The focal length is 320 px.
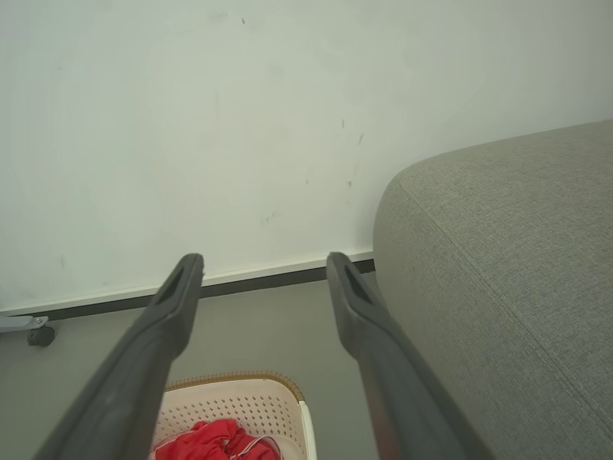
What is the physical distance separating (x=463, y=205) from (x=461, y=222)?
0.099 feet

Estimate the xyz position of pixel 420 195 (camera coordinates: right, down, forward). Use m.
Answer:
(0.159, -0.047, 0.450)

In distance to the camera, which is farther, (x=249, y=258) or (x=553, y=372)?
(x=249, y=258)

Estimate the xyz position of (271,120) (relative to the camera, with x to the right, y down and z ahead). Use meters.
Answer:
(-0.071, -0.216, 0.615)

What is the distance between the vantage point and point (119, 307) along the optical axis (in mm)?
801

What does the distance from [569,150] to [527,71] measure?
0.284 m

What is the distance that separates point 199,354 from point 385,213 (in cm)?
50.3

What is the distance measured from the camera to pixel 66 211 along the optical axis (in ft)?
2.182

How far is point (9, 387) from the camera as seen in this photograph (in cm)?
62.5

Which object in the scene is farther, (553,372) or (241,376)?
(241,376)

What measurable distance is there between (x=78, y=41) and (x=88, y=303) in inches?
24.91

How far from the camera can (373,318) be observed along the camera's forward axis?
80mm

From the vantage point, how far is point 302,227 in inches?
28.79

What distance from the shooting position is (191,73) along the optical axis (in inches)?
22.29

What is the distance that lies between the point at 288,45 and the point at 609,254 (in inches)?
21.13

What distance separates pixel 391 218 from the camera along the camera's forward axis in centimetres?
49.9

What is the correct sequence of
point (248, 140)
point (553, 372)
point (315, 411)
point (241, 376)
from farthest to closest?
1. point (248, 140)
2. point (315, 411)
3. point (241, 376)
4. point (553, 372)

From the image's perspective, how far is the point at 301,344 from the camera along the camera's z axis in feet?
2.114

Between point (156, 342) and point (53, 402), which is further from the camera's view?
point (53, 402)

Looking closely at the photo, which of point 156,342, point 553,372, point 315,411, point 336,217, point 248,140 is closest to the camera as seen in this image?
point 156,342

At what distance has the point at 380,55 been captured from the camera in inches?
22.80

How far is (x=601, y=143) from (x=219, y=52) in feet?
1.918

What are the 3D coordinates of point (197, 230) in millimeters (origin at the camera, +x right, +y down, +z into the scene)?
(-262, 0, 716)
